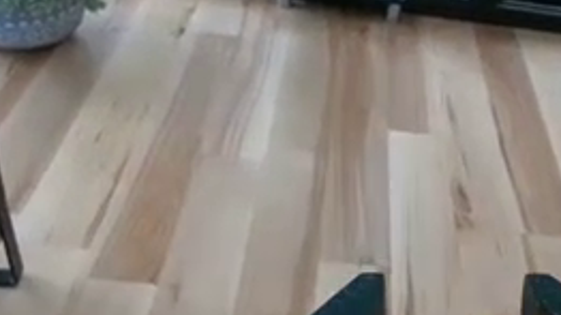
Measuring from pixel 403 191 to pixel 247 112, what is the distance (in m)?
0.139

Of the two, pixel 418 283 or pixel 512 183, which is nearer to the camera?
pixel 418 283

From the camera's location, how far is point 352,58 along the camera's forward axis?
614 millimetres

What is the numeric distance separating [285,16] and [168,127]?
20.7 centimetres

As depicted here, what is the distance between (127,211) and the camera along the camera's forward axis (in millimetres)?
448

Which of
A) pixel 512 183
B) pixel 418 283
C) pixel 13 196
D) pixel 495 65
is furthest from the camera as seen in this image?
pixel 495 65

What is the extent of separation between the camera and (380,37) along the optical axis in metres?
0.650

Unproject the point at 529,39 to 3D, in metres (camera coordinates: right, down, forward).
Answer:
(0.250, -0.119, 0.671)

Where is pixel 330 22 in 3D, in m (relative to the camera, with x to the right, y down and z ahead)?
(0.050, -0.128, 0.666)

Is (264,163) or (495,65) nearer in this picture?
(264,163)

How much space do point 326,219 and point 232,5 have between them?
301mm

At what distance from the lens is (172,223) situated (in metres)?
0.441

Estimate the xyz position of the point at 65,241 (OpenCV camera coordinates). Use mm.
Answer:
(-122, 49, 425)

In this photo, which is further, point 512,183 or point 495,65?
point 495,65

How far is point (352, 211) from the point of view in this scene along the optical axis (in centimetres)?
45.7

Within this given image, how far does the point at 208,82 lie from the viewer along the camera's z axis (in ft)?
1.869

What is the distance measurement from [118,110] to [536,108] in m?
0.337

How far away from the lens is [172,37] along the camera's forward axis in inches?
24.47

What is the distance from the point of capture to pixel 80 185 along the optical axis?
0.466 meters

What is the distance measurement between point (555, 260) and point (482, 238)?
0.050 meters

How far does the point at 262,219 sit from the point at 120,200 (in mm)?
89

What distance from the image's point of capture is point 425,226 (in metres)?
0.448

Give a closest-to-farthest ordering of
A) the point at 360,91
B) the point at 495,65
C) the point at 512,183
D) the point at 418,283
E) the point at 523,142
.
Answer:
the point at 418,283 < the point at 512,183 < the point at 523,142 < the point at 360,91 < the point at 495,65
